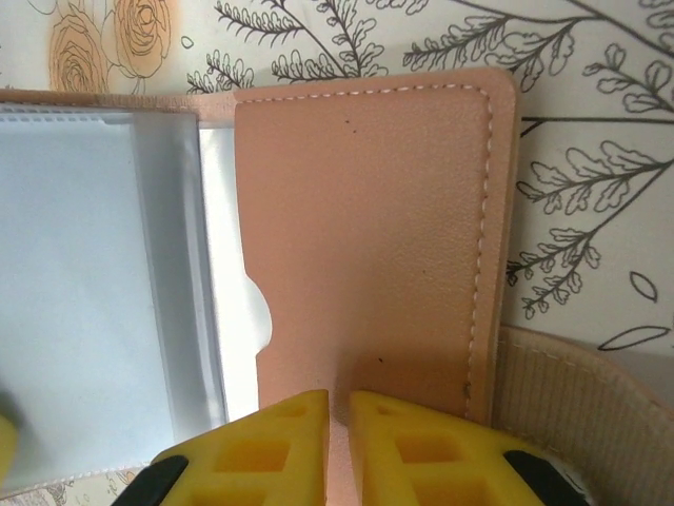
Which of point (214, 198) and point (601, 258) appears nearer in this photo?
point (601, 258)

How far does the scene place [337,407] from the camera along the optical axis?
0.094 meters

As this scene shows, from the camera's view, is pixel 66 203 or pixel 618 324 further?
pixel 66 203

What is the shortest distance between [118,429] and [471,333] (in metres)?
0.101

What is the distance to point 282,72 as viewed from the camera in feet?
0.286

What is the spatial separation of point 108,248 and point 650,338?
4.32 inches

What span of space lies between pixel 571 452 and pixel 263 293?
0.226 feet

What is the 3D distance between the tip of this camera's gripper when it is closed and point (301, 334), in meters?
0.020

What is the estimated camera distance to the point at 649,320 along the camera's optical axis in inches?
2.35

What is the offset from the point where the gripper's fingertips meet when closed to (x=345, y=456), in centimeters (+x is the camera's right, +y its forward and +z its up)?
(0.0, 0.3, -1.2)

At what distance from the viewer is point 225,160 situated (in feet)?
0.327

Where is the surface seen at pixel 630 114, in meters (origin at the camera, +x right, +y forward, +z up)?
(0.040, 0.056, 0.019)

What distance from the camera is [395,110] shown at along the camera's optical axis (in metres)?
0.069

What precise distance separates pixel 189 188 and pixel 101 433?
0.073 metres

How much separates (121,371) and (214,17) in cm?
9.2

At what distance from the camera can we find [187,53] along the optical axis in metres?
0.103

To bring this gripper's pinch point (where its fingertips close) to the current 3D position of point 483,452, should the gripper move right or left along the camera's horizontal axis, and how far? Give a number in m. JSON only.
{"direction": "right", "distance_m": 0.021}

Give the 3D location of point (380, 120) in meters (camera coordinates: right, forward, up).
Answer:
(0.007, 0.071, 0.023)

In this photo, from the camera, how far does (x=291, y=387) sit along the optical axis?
10.1 cm

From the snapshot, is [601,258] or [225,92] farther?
[225,92]

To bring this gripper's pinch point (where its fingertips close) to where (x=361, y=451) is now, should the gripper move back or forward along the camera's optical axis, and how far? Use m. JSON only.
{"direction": "back", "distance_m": 0.020}

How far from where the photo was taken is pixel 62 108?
0.087m

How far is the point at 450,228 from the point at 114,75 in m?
0.113

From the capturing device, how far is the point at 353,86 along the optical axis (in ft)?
0.240

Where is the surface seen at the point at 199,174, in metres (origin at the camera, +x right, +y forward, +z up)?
(-0.036, 0.104, 0.020)
